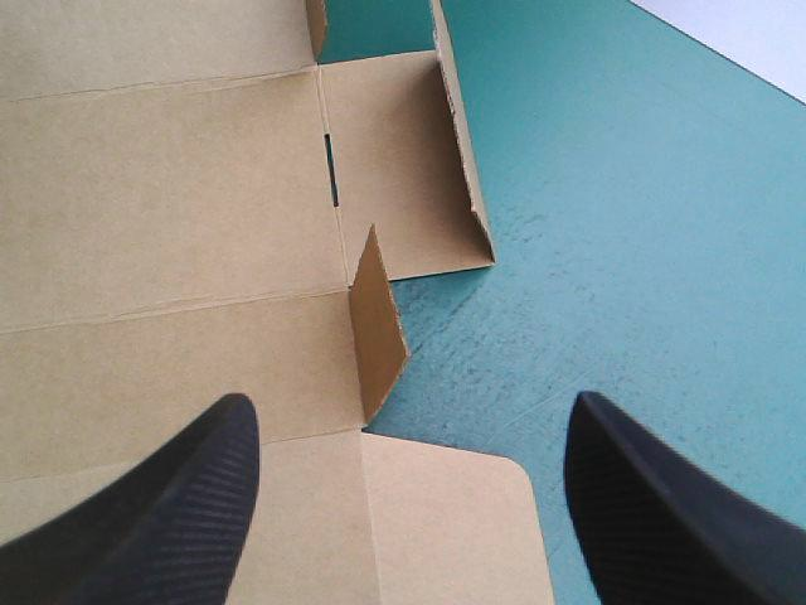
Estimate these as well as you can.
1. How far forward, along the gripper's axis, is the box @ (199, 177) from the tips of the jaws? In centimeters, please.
I'd say 34.4 cm.
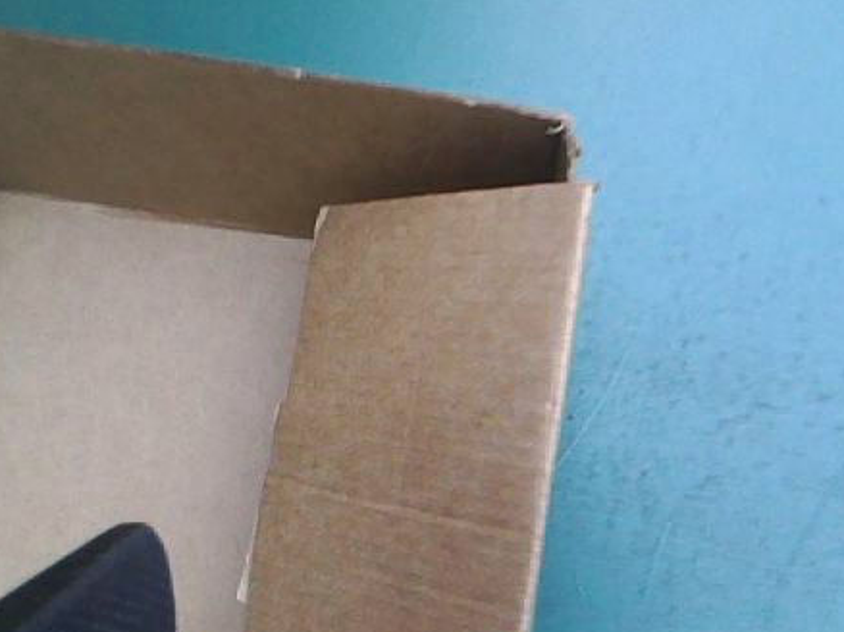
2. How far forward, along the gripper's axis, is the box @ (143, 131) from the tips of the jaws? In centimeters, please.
I'd say 17.5 cm.
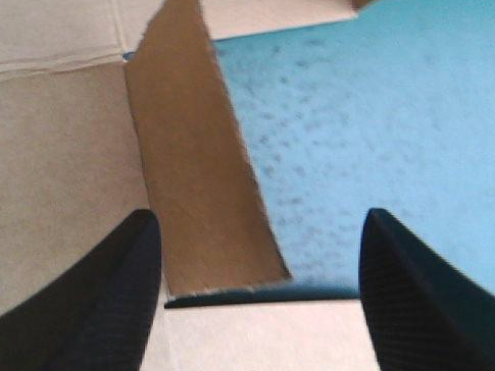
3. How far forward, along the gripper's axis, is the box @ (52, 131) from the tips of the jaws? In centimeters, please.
I'd say 7.6 cm.
